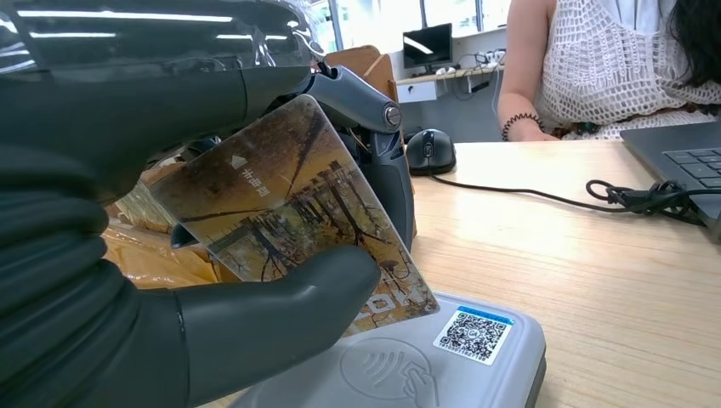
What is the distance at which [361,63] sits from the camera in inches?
8.63

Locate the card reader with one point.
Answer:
(424, 365)

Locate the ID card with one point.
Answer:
(290, 212)
